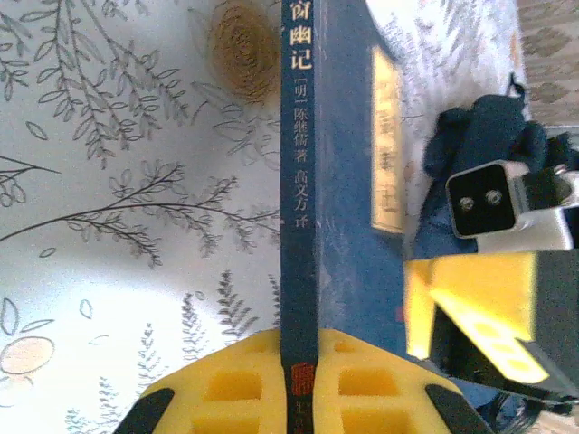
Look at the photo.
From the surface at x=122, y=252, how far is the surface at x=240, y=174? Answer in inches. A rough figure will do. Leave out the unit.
2
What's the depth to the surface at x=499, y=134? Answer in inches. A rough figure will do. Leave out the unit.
11
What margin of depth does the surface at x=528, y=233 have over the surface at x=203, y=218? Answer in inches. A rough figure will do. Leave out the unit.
2
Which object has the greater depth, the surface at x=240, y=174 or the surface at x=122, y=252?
surface at x=240, y=174
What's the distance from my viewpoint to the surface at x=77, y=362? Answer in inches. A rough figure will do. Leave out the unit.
4
